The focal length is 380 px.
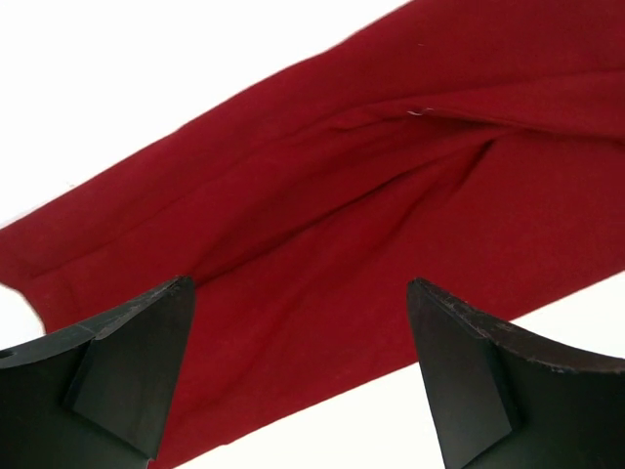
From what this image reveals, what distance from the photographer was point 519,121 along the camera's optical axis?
0.655ft

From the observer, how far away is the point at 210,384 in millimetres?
262

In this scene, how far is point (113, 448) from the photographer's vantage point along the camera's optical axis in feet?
0.297

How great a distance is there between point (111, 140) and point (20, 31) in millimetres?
75

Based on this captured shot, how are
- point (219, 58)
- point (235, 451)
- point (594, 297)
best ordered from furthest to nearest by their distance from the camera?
point (235, 451), point (594, 297), point (219, 58)

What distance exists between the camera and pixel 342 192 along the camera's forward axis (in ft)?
0.737

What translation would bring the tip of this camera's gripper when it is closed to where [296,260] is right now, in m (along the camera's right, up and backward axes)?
(-0.006, 0.004, -0.089)

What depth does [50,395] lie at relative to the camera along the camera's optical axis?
2.73 inches

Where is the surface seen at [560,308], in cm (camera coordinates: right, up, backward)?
(16.0, -4.4, -24.7)

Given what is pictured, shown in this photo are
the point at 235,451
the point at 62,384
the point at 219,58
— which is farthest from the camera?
the point at 235,451

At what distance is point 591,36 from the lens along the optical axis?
0.642 feet

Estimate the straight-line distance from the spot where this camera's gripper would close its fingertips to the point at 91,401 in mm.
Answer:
82

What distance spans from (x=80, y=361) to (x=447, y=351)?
0.089 meters

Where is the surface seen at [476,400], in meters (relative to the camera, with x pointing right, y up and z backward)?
(0.037, -0.036, -0.086)

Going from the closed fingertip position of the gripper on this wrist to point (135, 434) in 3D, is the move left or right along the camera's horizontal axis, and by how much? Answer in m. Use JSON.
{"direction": "left", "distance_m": 0.042}

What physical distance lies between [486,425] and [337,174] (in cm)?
16.1

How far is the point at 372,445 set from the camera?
280 millimetres

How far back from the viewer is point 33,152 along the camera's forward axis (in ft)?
0.769

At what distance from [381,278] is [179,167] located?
0.462 ft

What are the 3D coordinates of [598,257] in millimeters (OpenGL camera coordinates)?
(175, -11, -234)

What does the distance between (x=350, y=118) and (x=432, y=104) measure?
0.043 meters

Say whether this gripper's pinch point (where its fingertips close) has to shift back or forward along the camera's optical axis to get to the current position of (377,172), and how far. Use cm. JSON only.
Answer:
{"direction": "forward", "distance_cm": 7.1}

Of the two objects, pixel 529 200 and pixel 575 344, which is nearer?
pixel 529 200

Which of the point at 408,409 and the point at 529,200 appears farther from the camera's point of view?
the point at 408,409

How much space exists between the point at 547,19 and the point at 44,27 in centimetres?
27.5

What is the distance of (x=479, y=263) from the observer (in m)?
0.237

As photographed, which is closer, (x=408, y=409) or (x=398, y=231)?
(x=398, y=231)
